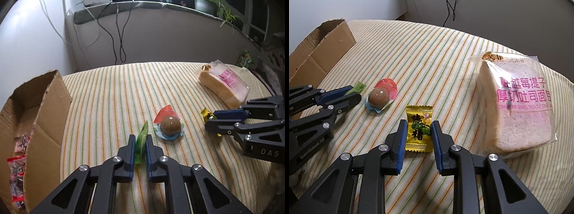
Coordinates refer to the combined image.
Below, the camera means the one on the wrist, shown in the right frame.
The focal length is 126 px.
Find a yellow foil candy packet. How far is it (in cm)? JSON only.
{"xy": [418, 129], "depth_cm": 11.9}
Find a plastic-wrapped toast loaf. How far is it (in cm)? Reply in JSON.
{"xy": [516, 106], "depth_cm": 8.7}
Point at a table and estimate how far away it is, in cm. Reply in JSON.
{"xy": [436, 49], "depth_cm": 18.7}
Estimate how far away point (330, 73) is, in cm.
20.4
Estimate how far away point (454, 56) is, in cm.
17.5
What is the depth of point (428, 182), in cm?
9.9
